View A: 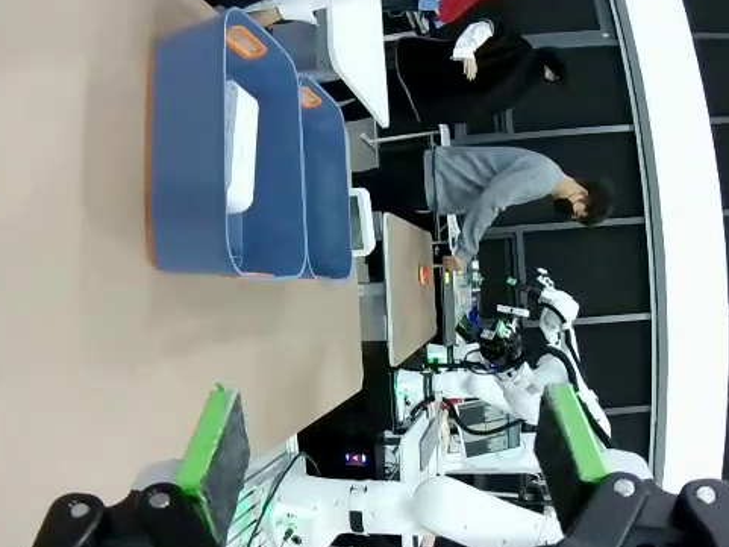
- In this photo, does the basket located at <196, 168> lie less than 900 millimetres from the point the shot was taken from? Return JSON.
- {"estimate": true}
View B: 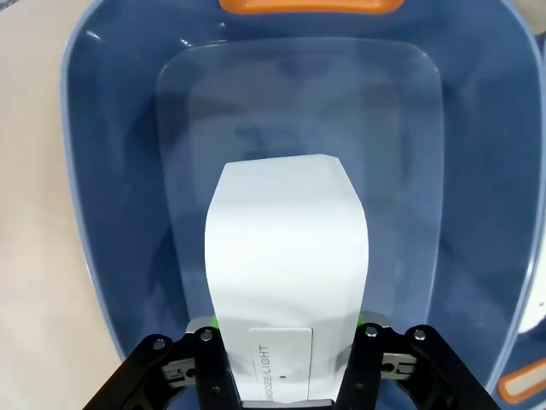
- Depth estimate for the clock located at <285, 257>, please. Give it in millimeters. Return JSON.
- {"estimate_mm": 83}
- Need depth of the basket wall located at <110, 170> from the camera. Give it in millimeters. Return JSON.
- {"estimate_mm": 119}
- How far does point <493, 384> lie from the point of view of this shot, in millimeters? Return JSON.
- {"estimate_mm": 128}
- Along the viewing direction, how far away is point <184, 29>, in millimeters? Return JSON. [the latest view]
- {"estimate_mm": 132}
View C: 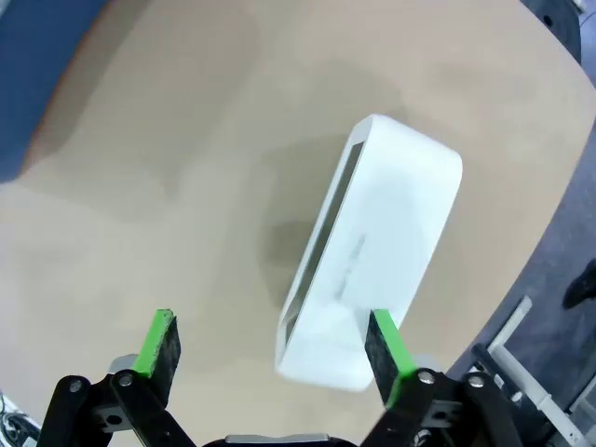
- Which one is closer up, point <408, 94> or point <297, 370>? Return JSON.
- {"estimate": "point <297, 370>"}
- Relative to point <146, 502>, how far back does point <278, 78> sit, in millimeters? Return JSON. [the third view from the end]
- {"estimate_mm": 566}
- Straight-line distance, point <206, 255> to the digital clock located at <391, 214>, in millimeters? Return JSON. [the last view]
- {"estimate_mm": 129}
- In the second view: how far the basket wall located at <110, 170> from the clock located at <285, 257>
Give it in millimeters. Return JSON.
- {"estimate_mm": 87}
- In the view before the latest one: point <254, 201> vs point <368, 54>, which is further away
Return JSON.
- {"estimate": "point <368, 54>"}
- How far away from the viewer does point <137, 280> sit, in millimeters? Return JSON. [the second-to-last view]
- {"estimate_mm": 139}
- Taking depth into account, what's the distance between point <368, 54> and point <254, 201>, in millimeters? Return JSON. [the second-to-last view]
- {"estimate_mm": 137}
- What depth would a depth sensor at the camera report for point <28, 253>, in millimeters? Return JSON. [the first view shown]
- {"estimate_mm": 356}
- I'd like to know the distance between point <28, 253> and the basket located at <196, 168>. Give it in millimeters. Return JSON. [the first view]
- {"estimate_mm": 179}
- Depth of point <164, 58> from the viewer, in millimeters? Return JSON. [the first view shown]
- {"estimate_mm": 507}
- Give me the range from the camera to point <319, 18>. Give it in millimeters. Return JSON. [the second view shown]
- {"estimate_mm": 137}
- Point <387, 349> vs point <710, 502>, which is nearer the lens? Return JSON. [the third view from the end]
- {"estimate": "point <710, 502>"}
